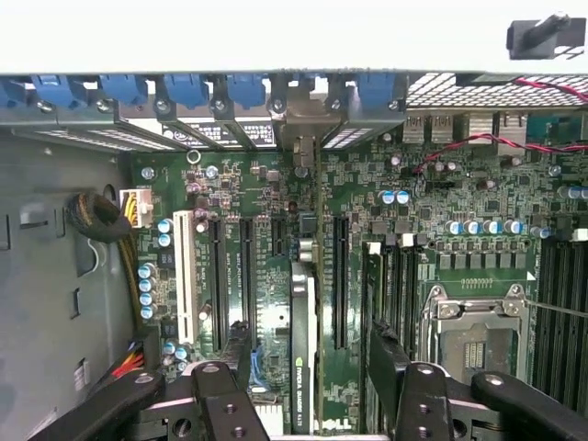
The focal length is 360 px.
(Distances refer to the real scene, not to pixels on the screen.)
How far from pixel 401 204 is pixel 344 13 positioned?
0.17 meters

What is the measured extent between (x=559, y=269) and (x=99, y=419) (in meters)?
0.28

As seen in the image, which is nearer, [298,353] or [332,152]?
[298,353]

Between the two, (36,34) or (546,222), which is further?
(546,222)

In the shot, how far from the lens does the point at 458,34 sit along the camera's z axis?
8.6cm

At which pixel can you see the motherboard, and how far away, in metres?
[367,239], 0.243 metres

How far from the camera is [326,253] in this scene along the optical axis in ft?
0.79

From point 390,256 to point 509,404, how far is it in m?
0.16

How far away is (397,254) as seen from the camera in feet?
0.78

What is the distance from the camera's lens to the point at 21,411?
146 millimetres

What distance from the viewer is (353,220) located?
241 mm

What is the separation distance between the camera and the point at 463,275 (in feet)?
0.81

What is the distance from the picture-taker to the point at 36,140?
6.09 inches

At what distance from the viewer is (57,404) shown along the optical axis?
16.8 centimetres

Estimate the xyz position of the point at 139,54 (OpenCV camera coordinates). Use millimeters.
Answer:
(-36, -40, 85)

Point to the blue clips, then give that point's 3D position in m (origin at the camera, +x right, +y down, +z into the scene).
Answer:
[188, 89], at (-0.033, -0.043, 0.114)

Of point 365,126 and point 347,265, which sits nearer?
point 365,126

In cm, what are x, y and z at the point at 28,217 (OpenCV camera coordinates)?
(-11.2, -0.3, 15.1)

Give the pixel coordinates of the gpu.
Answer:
(301, 349)

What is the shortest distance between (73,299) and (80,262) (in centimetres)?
2.0
